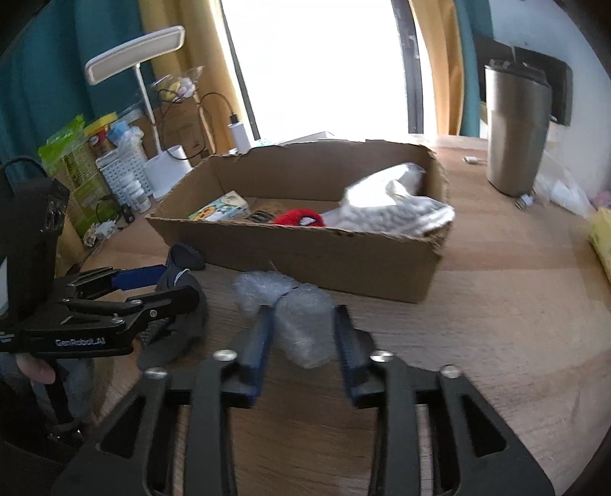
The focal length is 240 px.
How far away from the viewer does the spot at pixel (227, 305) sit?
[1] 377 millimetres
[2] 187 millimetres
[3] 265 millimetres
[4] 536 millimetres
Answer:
[2] 187 millimetres
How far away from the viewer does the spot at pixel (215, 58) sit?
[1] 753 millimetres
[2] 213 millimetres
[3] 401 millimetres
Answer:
[3] 401 millimetres
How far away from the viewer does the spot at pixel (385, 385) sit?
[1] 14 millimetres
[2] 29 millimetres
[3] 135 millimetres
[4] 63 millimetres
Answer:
[4] 63 millimetres
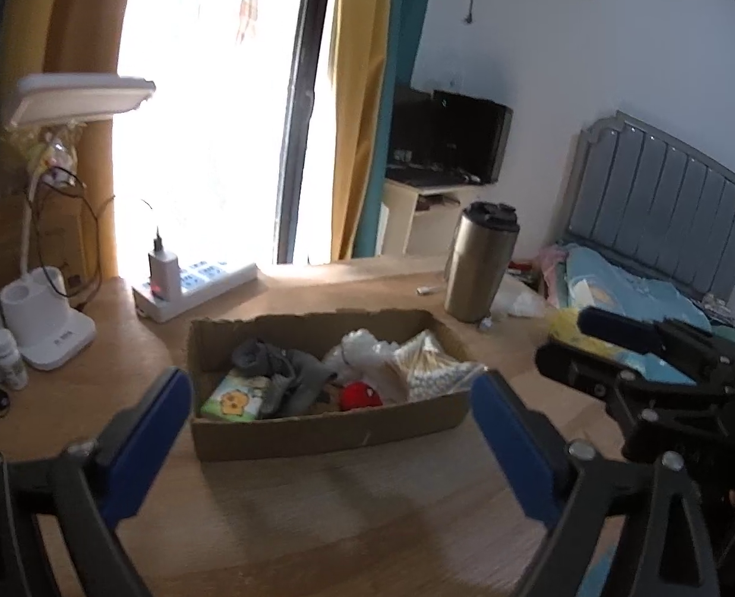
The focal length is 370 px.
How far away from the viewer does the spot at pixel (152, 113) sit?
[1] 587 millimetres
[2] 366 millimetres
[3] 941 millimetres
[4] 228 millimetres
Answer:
[3] 941 millimetres
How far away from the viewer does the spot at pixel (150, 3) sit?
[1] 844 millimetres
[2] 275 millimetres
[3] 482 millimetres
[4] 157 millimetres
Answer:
[1] 844 millimetres
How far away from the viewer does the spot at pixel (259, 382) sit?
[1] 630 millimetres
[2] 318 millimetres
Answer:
[2] 318 millimetres
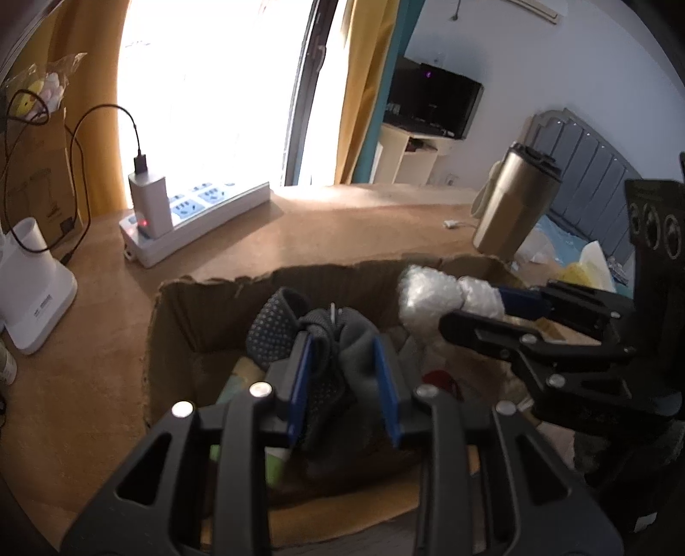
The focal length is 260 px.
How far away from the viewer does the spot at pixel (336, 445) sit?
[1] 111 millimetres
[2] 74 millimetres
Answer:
[1] 111 millimetres
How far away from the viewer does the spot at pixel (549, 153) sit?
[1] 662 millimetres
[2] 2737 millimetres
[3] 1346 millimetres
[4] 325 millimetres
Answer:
[3] 1346 millimetres
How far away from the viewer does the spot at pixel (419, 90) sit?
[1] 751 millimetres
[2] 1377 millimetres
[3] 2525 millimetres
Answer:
[2] 1377 millimetres
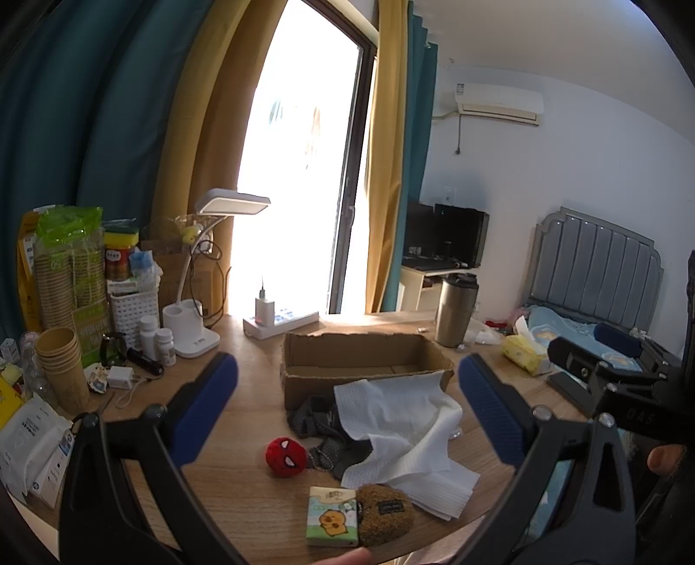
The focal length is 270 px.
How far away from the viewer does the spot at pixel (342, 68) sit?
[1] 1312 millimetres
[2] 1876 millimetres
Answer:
[1] 1312 millimetres
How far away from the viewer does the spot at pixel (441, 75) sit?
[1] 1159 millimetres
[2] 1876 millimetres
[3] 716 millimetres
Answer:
[2] 1876 millimetres
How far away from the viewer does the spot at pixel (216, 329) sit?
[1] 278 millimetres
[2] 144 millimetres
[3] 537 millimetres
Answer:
[3] 537 millimetres
